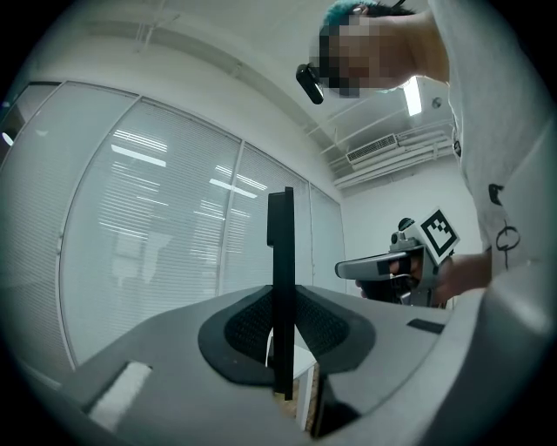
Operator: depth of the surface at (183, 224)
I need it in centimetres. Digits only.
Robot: 73.5
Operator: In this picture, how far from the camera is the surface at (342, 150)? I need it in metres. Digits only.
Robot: 2.326
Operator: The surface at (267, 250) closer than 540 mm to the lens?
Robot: No.
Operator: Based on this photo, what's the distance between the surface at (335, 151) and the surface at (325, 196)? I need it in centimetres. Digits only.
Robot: 113.3
